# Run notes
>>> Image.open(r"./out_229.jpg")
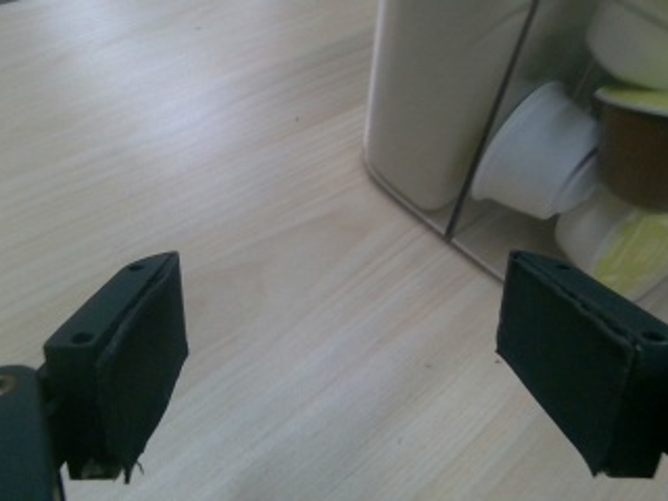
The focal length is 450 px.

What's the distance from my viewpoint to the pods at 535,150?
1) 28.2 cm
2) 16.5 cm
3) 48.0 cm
2
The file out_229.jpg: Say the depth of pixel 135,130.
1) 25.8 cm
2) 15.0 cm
1
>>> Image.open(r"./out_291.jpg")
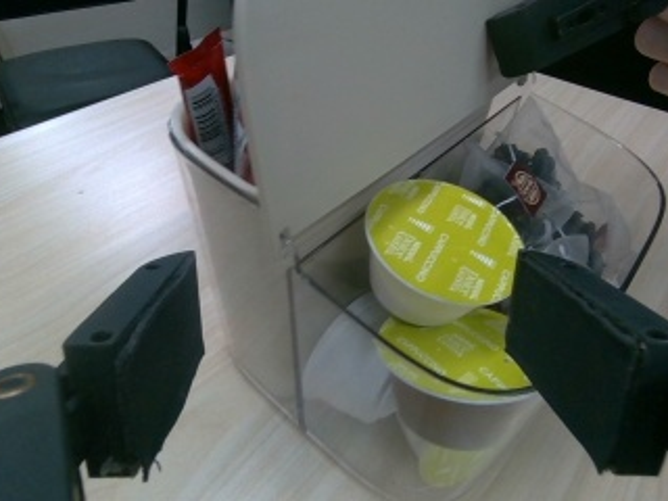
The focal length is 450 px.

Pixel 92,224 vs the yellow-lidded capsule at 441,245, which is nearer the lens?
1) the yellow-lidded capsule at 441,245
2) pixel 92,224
1
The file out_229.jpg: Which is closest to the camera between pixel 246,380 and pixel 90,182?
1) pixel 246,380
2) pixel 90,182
1
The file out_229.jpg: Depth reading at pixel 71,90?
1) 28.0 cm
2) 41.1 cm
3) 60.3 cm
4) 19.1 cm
1
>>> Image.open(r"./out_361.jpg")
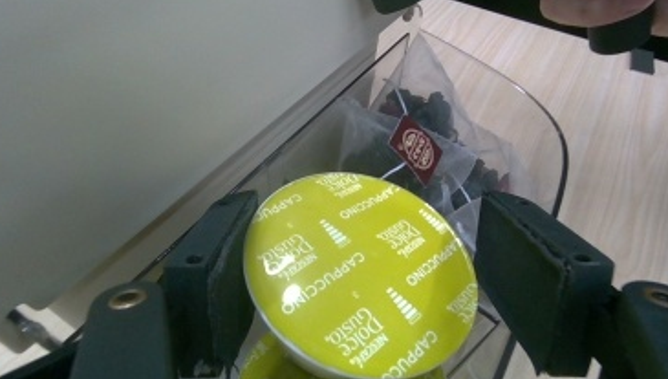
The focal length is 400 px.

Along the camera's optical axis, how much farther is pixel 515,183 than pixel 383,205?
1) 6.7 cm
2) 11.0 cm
1
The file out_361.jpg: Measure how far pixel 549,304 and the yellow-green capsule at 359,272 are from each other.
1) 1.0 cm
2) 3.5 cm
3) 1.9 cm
2
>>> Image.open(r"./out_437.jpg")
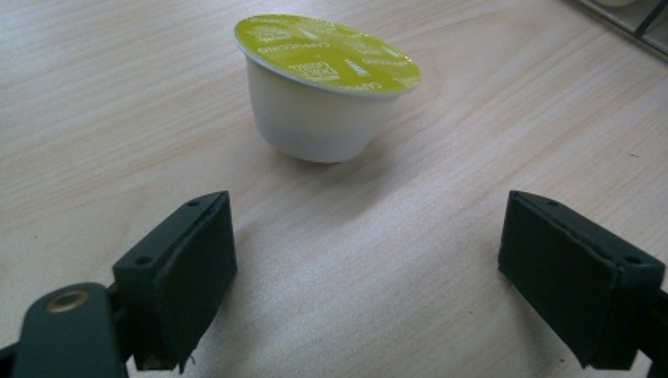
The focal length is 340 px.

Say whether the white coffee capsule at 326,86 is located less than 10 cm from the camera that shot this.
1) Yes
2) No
1
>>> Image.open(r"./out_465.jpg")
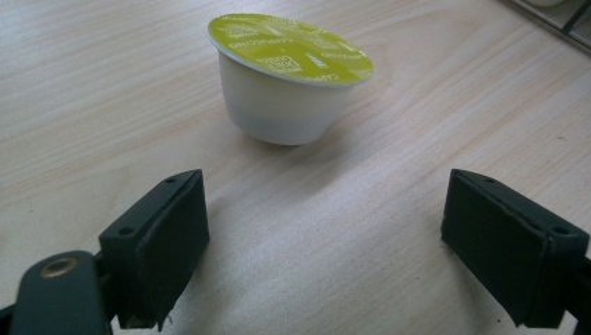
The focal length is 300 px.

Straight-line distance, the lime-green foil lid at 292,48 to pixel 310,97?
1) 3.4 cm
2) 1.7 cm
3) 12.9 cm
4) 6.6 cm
2
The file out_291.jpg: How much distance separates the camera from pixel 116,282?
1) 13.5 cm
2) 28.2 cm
2
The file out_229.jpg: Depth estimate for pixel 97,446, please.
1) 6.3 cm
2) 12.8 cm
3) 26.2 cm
1
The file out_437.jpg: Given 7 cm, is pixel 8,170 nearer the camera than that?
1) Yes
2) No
2
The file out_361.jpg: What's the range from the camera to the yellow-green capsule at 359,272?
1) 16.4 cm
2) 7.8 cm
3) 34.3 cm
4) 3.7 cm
2
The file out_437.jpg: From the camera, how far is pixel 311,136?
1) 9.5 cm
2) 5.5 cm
1
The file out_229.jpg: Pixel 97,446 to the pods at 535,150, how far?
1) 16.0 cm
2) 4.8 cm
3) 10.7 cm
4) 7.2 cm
1
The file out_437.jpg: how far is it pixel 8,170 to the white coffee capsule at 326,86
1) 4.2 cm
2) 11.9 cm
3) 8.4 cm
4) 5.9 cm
2
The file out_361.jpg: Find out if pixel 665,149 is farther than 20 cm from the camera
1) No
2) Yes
2
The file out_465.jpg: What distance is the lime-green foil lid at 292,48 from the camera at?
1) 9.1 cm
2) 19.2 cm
1
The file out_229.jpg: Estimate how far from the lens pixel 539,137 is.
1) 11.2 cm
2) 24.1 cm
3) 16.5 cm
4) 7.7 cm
3
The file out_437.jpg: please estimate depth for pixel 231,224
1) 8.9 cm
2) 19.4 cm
1
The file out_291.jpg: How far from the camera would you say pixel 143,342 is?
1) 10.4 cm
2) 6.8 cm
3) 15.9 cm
2
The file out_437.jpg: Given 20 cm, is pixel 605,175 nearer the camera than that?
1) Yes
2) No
1
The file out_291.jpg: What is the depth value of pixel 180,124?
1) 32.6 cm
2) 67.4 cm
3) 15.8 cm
3
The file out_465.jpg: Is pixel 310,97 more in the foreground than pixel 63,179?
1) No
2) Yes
2
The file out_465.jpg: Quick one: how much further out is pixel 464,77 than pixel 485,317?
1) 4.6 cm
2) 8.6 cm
1
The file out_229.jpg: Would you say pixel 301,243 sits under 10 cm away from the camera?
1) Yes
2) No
2
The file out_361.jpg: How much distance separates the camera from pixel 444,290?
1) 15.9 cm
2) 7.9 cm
2
